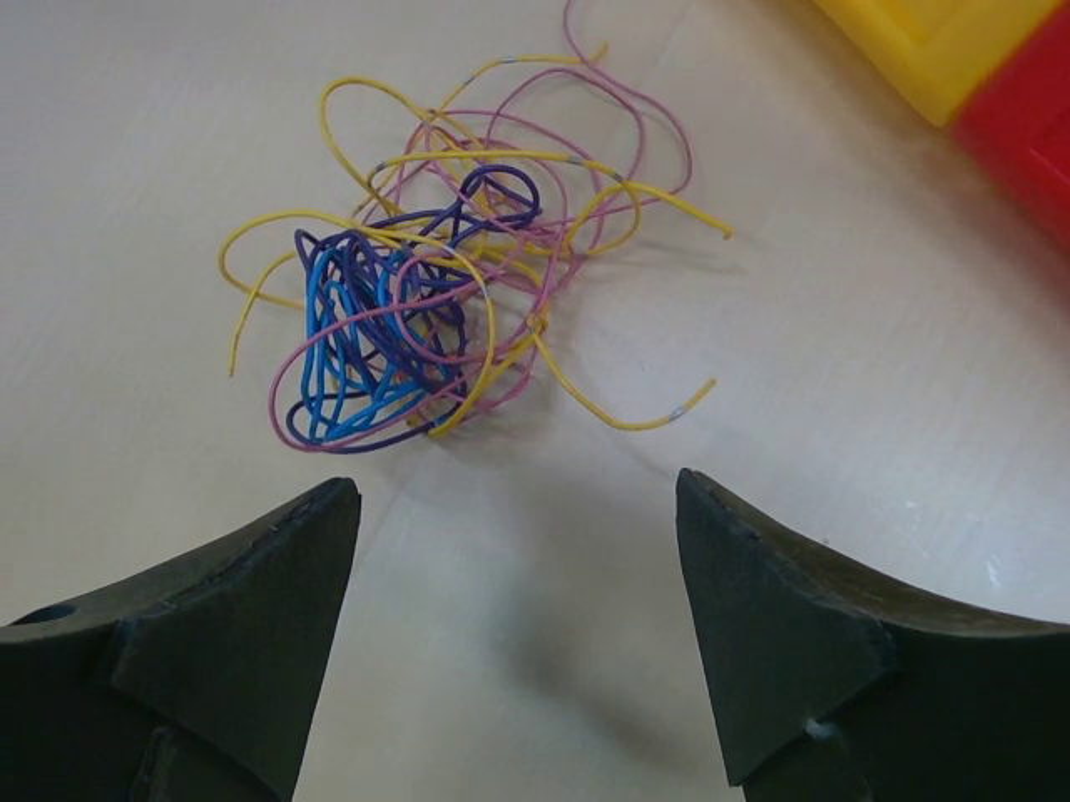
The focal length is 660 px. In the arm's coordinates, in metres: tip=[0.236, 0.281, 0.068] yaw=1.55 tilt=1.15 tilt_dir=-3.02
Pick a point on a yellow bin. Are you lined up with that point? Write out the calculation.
Yellow bin: pixel (938, 49)
Going straight down, the gripper lands at: (567, 509)
Offset right in the picture ≈ 0.100 m
Offset up in the picture ≈ 0.095 m
Picture right, in the arm's axes = (cos(yaw), sin(yaw)) = (cos(1.55), sin(1.55)) = (0.021, 1.000)
Picture up, in the arm's axes = (-sin(yaw), cos(yaw)) = (-1.000, 0.021)
Move = offset right * picture right + offset up * picture up = 0.100 * (0.021, 1.000) + 0.095 * (-1.000, 0.021) = (-0.093, 0.102) m
New position = tip + move = (0.236, 0.281) + (-0.093, 0.102) = (0.143, 0.383) m
Distance to move = sqrt((-0.093)^2 + 0.102^2) = 0.138 m
Lined up (within 0.02 m)? 0.138 >= 0.02, so no
